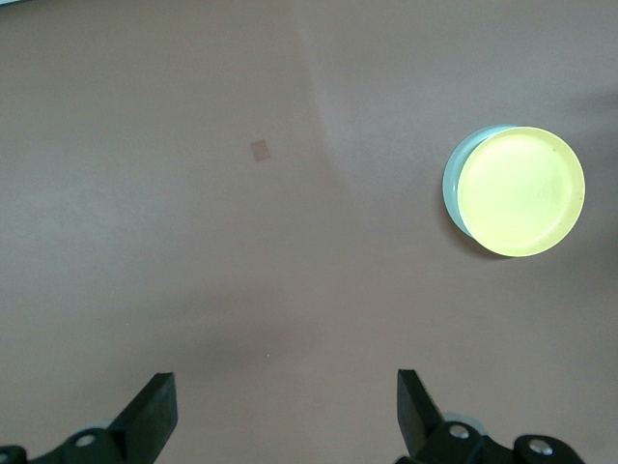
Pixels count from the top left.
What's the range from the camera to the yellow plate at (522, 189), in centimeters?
54.4 centimeters

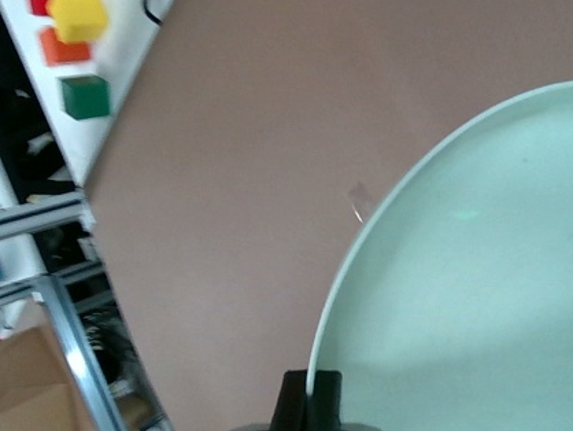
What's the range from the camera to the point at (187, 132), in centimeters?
60.1 centimeters

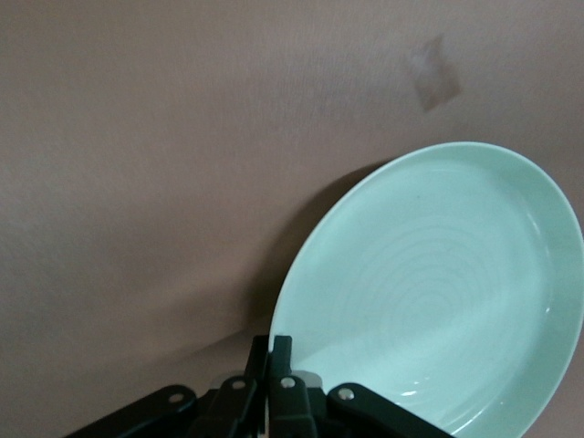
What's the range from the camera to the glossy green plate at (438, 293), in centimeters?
18.1 centimeters

